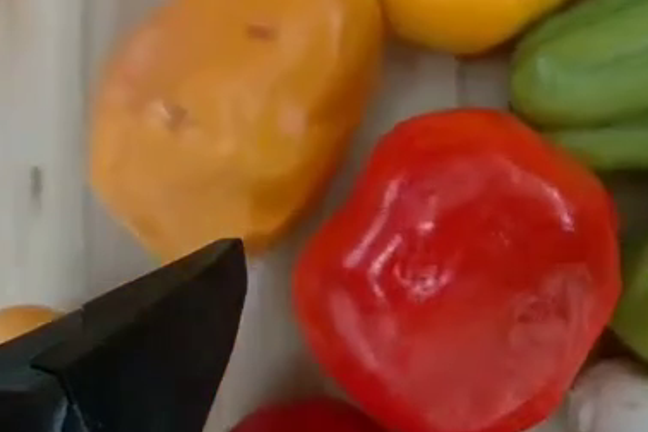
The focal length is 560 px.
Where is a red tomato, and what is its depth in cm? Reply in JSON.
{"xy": [455, 268], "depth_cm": 11.6}
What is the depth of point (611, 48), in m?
0.133
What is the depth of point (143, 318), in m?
0.073
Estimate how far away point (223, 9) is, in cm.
12.4
